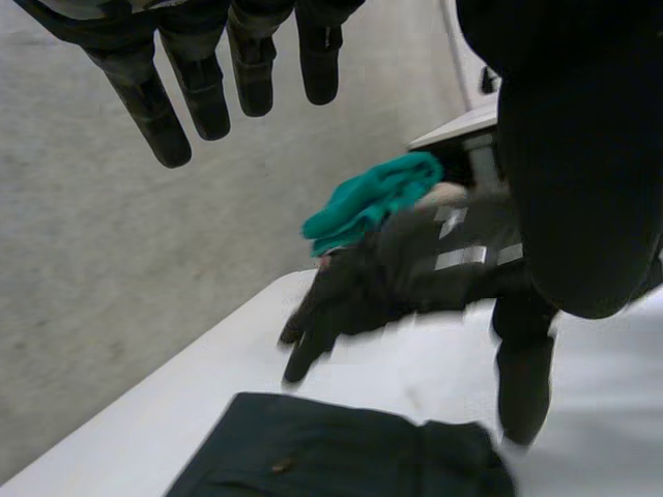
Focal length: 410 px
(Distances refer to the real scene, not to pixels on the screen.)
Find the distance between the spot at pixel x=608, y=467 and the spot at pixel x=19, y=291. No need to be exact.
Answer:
The spot at pixel x=19, y=291 lies at a distance from the spot at pixel x=608, y=467 of about 71 centimetres.
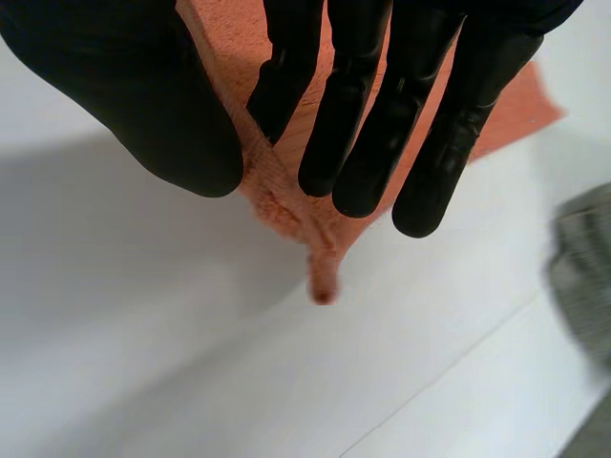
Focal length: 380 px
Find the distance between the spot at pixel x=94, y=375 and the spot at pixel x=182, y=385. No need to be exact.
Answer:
The spot at pixel x=182, y=385 lies at a distance from the spot at pixel x=94, y=375 of about 4 centimetres.
